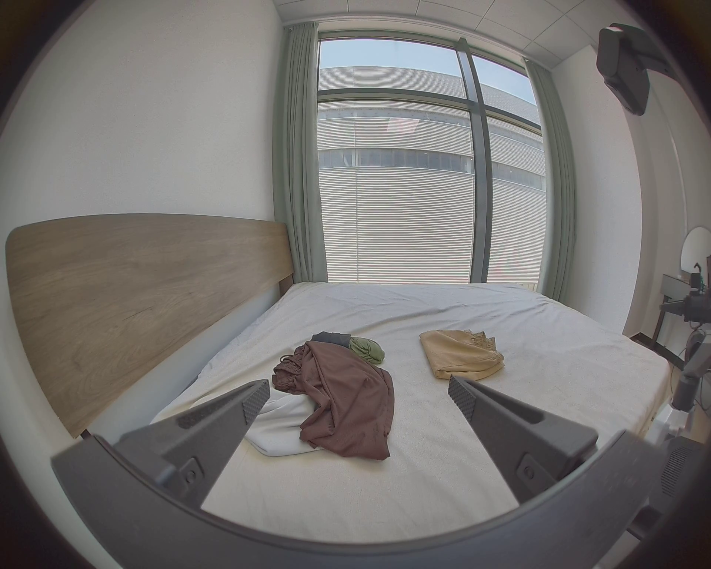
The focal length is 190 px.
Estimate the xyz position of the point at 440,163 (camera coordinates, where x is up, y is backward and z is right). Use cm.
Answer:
(104.6, -139.5, 72.6)

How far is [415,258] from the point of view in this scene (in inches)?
62.94

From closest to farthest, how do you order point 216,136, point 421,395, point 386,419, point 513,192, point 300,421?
point 300,421, point 386,419, point 421,395, point 216,136, point 513,192

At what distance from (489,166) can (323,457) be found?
203.3 centimetres

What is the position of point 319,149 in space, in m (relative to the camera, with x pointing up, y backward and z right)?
(1.129, -1.385, -0.301)

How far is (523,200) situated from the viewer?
4.391ft

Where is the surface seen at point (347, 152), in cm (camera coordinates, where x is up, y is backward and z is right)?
(109.1, -139.1, -6.5)

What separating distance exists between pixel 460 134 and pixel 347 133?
101.9 cm

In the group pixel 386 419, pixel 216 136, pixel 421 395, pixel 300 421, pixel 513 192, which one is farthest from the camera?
pixel 513 192

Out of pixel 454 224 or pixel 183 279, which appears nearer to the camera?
pixel 183 279

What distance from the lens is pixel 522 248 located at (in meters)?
1.442

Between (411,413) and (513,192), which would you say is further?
(513,192)

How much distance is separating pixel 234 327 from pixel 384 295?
0.864 meters

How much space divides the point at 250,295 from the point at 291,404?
2.237ft

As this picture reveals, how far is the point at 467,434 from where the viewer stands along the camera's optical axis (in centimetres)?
30.7

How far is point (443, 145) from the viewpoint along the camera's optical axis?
1.350 metres

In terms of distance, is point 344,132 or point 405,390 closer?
point 405,390

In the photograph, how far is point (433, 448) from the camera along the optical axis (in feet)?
0.955

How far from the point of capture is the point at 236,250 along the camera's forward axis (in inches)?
30.46

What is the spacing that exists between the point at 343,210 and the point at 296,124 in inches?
30.07

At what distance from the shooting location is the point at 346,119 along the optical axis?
51.56 inches

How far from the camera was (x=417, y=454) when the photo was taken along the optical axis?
28.3cm

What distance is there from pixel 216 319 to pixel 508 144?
2496mm
